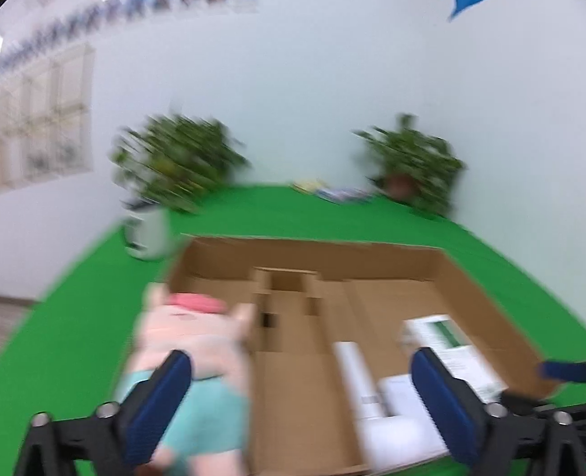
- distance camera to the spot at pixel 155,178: 97 centimeters
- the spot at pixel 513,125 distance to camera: 70 centimeters
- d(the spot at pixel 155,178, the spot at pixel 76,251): 107 centimeters
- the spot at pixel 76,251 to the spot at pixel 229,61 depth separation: 47 centimeters
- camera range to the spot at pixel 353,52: 94 centimeters
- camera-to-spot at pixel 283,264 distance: 47 centimeters
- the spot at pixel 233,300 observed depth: 42 centimeters
